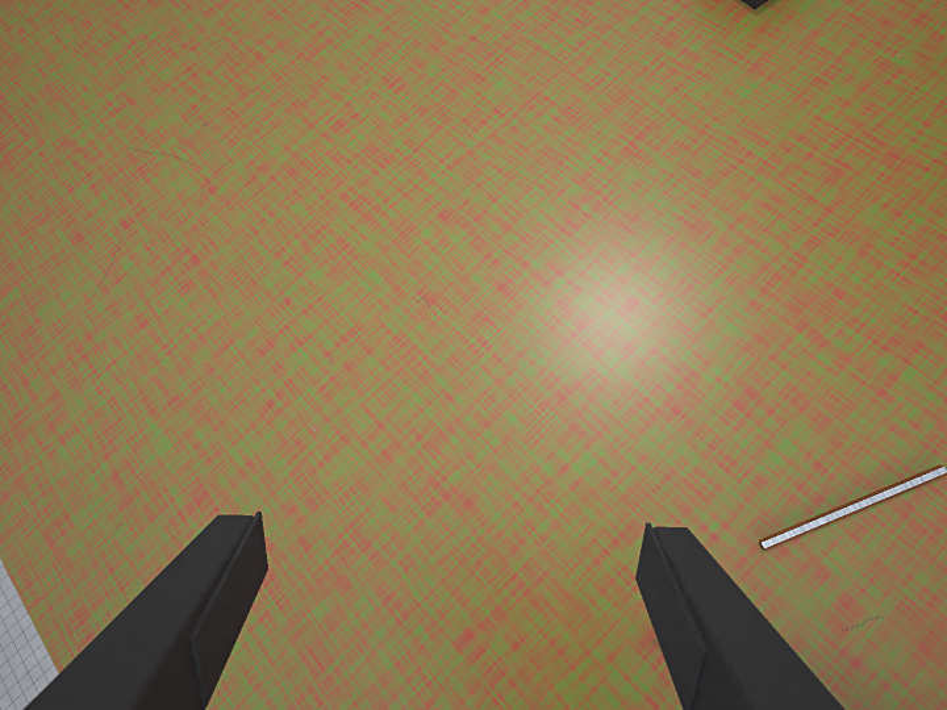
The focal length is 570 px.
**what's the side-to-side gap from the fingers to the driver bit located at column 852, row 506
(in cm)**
right by 10.6 cm

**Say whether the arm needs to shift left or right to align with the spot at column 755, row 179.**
right

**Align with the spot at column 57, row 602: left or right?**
left

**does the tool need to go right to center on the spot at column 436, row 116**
no

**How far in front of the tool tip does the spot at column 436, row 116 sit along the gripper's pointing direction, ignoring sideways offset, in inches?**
6.6 in

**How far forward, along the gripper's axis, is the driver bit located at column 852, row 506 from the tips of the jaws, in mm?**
52 mm

